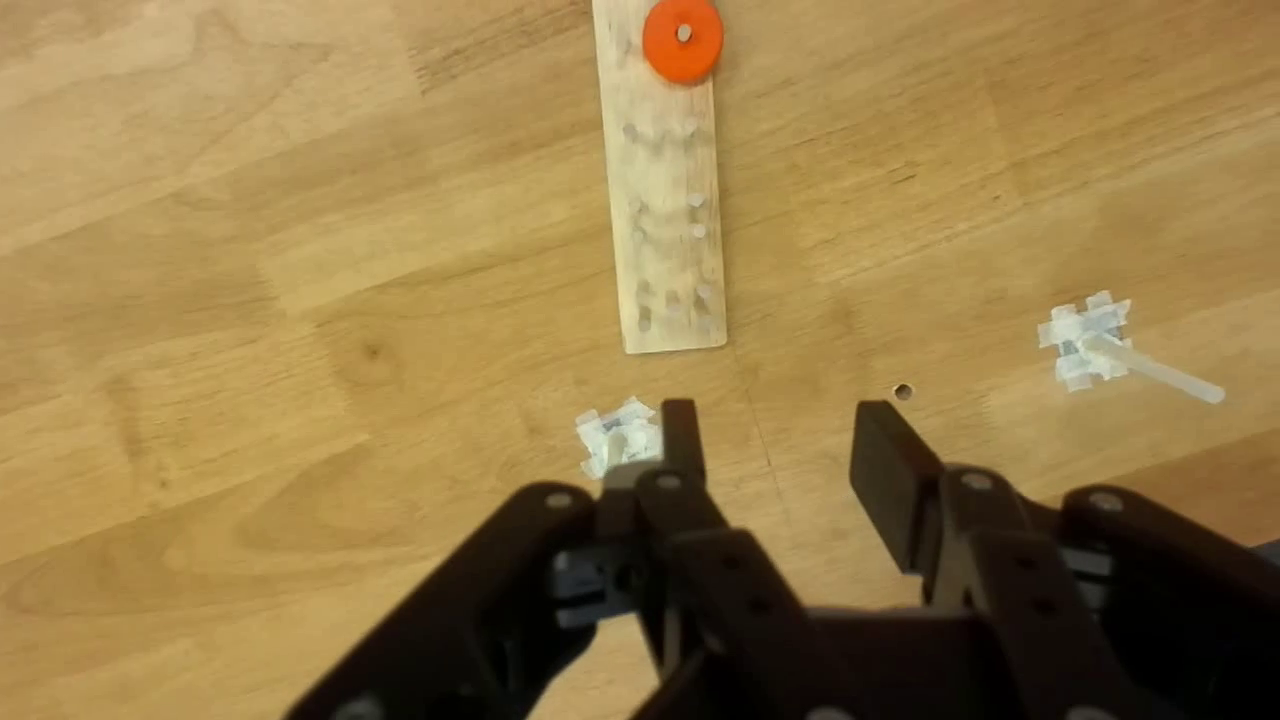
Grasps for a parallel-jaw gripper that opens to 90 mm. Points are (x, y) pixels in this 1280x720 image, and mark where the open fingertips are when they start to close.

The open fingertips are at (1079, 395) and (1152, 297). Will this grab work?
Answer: No

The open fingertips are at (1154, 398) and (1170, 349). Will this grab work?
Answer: Yes

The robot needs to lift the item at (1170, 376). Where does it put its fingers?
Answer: [[1163, 342], [1163, 406]]

